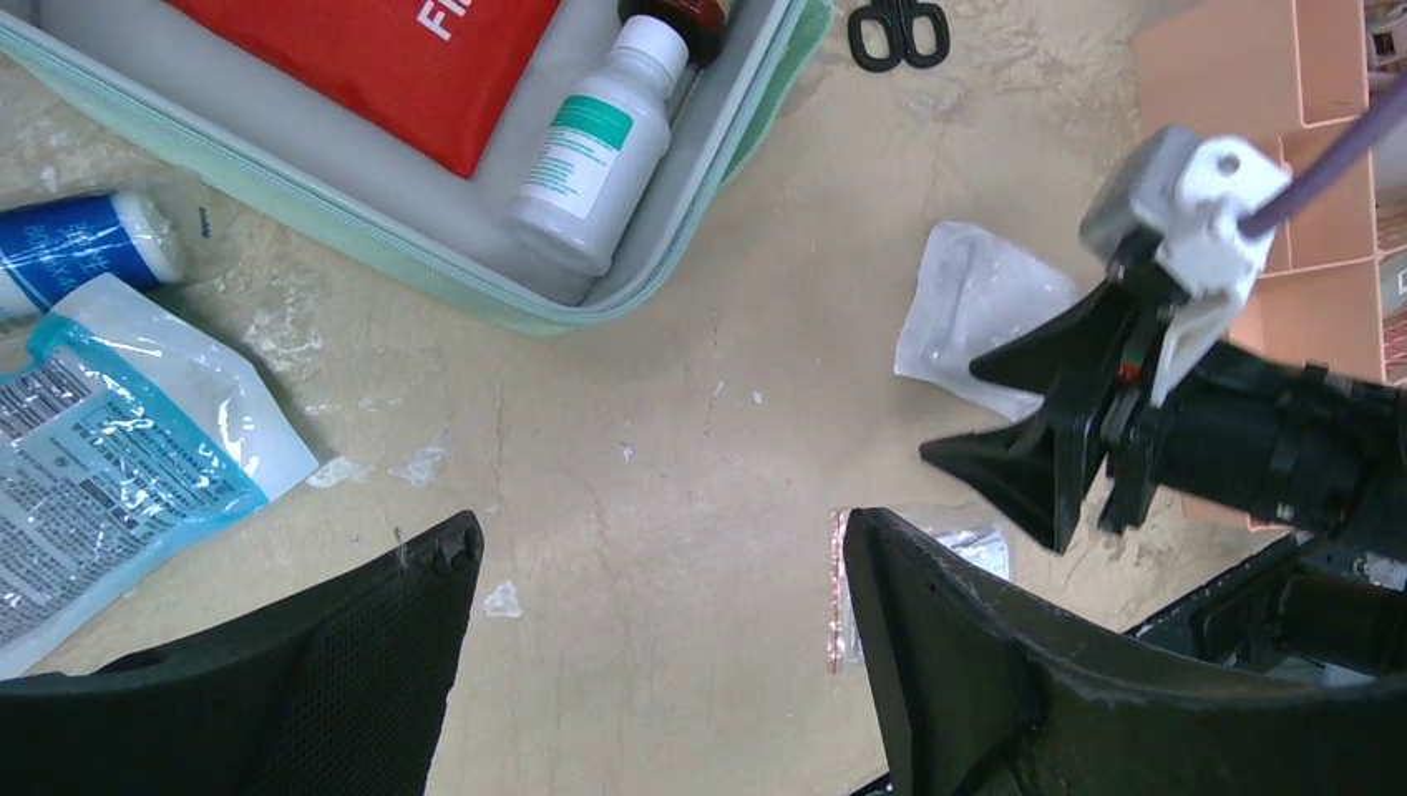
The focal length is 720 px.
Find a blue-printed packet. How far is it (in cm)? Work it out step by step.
Location: (116, 448)
Edges: (22, 369), (157, 566)
Apparent span = sqrt((157 - 22)^2 + (566 - 369)^2) = 239 px
Real span: about 7.7 cm
Depth = focal length * real span / apparent span = 720 * 7.7 / 239 = 23.2 cm
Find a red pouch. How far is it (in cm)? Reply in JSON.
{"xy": [382, 58], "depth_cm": 25.8}
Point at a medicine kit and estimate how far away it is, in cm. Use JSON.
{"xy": [332, 224], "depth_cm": 22.6}
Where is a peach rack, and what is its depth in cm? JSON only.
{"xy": [1228, 67], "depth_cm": 40.0}
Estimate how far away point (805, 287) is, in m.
0.36
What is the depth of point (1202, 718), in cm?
5.2
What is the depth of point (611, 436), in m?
0.33
